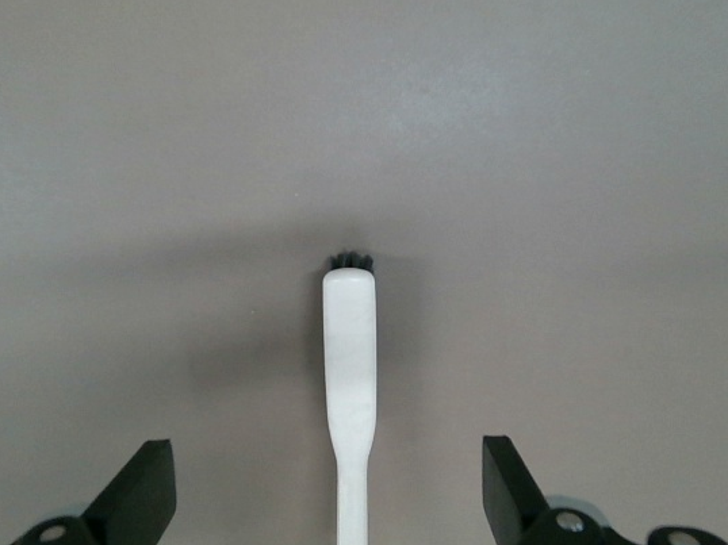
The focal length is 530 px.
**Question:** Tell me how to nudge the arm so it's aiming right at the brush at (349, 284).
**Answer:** right by 0.3 cm and up by 1.5 cm

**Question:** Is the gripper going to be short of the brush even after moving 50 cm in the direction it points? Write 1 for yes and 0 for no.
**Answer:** 0

